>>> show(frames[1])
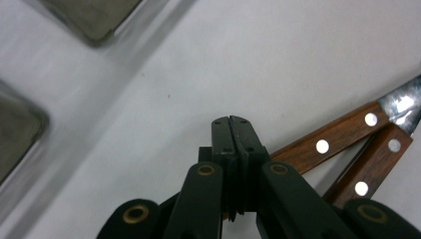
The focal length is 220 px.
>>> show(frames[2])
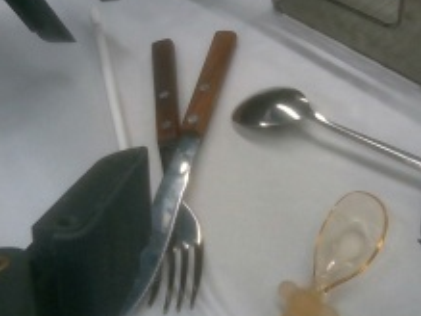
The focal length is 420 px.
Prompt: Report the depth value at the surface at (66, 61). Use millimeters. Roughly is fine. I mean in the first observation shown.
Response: 120 mm.

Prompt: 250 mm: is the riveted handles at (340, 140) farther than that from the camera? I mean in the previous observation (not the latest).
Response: Nope.

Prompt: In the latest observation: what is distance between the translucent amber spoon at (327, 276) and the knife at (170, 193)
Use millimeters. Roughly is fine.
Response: 88 mm.

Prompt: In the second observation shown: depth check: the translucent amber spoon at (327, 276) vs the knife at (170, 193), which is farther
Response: The knife.

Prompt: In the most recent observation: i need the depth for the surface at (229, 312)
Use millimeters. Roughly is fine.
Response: 182 mm.

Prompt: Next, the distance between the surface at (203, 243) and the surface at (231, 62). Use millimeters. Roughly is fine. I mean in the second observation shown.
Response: 135 mm.

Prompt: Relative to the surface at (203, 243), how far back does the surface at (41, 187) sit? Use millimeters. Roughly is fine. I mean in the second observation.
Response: 46 mm.

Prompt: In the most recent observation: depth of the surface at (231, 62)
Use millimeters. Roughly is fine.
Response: 286 mm.

